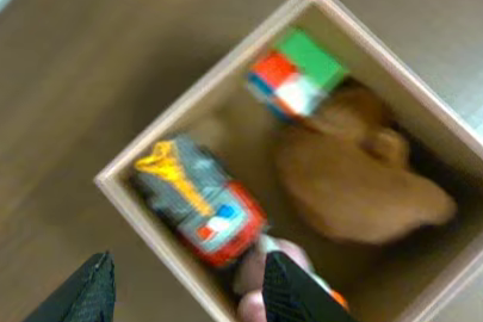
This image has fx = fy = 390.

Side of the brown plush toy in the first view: right.
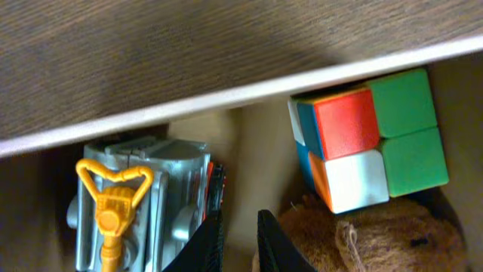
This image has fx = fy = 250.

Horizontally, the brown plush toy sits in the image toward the right.
